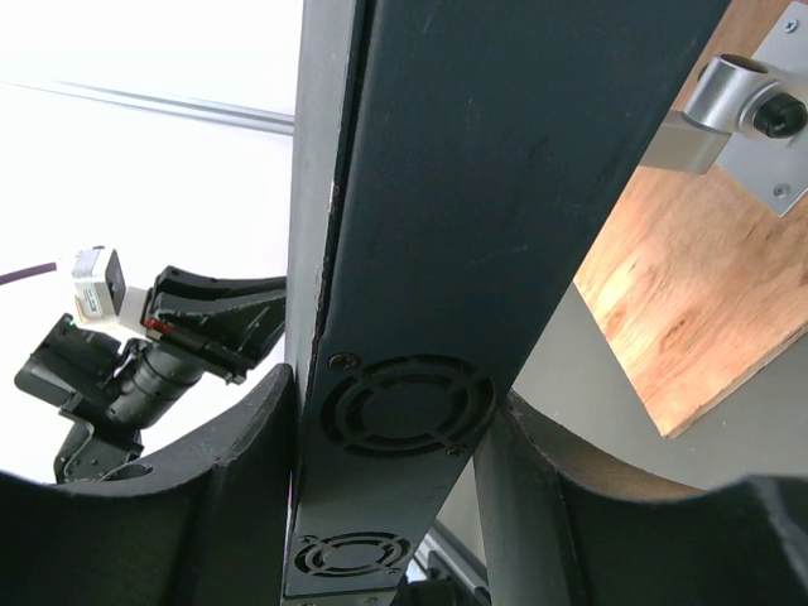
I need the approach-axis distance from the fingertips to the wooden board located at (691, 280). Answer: approximately 17.3 centimetres
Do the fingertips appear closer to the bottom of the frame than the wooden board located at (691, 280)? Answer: yes
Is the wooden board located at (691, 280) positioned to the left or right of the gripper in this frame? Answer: right
